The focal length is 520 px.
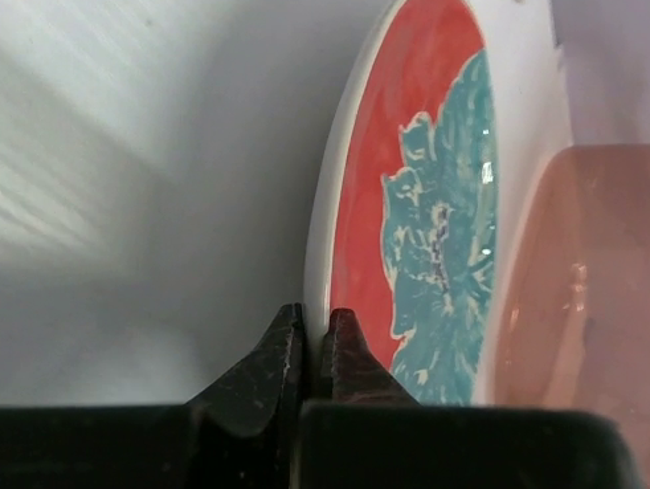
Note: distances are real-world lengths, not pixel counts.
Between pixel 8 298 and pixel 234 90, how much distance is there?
8.5 centimetres

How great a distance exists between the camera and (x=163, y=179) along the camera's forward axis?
144 millimetres

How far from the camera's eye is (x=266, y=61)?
169 millimetres

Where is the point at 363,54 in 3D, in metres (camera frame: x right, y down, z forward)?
(0.011, -0.053, 0.146)

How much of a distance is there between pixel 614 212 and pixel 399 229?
0.938 ft

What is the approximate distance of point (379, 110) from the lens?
7.13 inches

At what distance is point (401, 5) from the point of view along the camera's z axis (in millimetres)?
161

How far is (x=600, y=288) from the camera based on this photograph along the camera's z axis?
0.392 metres

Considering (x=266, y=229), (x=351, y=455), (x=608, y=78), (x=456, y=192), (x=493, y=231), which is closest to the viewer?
(x=351, y=455)

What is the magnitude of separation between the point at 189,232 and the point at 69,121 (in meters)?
0.045

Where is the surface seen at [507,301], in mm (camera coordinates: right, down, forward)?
(154, 48, 431)

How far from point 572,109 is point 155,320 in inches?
19.89

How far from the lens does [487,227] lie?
0.293m

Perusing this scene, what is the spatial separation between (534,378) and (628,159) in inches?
7.94

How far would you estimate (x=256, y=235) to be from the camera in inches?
6.98

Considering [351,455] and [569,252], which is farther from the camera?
[569,252]

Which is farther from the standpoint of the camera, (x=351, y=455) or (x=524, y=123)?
(x=524, y=123)

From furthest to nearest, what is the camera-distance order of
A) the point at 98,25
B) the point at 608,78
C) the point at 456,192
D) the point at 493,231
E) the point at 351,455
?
the point at 608,78 → the point at 493,231 → the point at 456,192 → the point at 98,25 → the point at 351,455

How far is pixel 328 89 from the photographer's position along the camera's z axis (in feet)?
0.647

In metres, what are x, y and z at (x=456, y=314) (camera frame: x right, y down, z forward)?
(0.069, 0.037, 0.272)

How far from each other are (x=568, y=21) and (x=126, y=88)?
0.423 meters

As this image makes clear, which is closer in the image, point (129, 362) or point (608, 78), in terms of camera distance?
point (129, 362)

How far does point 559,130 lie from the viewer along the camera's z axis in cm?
50.9
